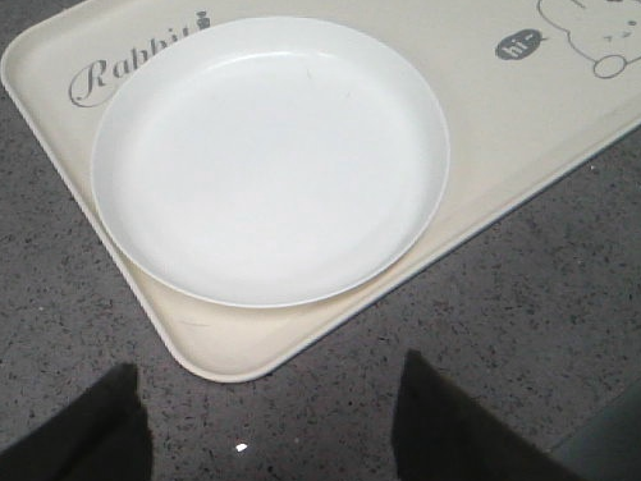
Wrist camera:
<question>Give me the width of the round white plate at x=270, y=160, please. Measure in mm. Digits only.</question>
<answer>181</answer>
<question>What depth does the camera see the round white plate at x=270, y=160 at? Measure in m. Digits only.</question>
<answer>0.337</answer>
